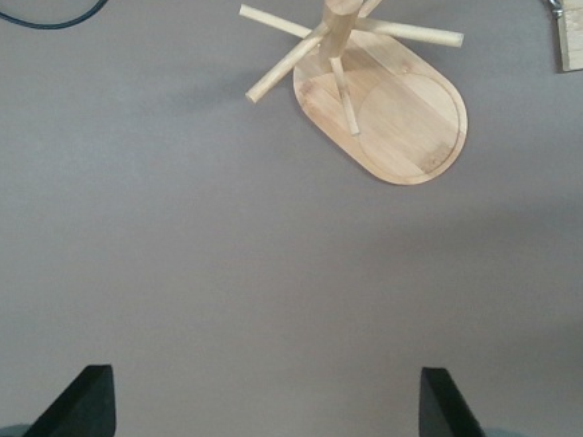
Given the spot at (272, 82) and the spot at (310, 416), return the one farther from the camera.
spot at (310, 416)
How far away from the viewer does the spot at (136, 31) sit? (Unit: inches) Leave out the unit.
23.7
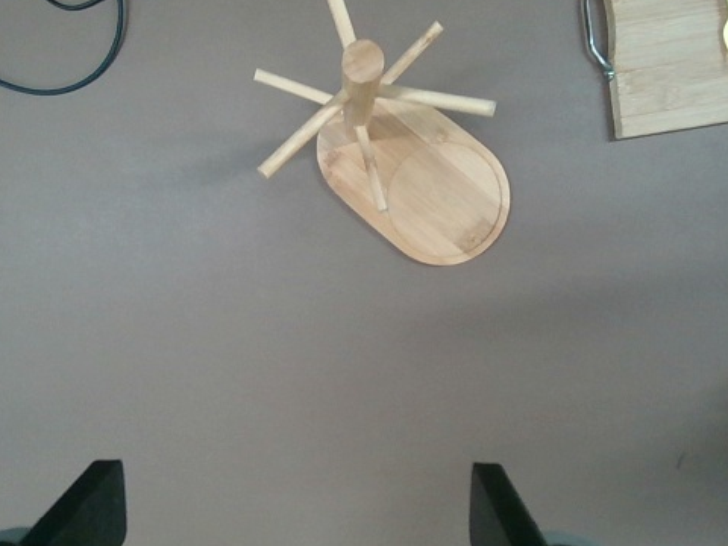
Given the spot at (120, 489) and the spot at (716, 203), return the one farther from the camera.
spot at (716, 203)
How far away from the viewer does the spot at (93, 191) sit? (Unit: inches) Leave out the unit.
24.3
